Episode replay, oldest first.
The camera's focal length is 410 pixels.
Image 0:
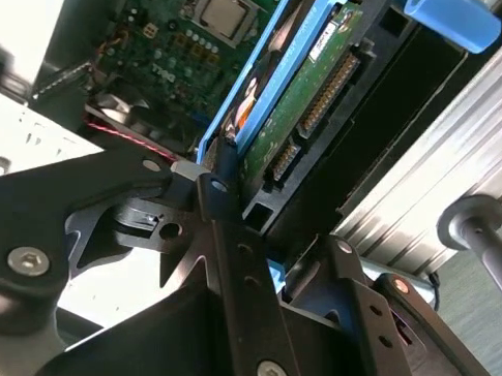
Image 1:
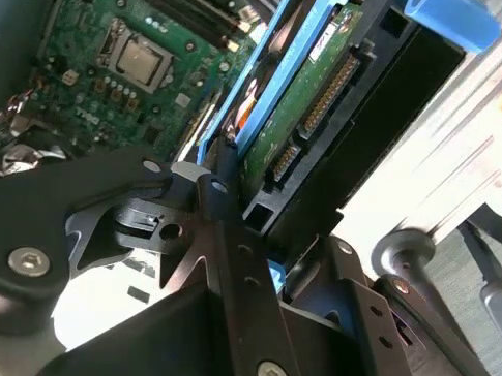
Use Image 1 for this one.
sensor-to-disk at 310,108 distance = 11.6 cm
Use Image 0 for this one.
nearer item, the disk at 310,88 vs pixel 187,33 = the disk at 310,88
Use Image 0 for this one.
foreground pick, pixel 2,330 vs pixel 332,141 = pixel 2,330
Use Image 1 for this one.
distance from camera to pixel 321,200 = 12.2 cm
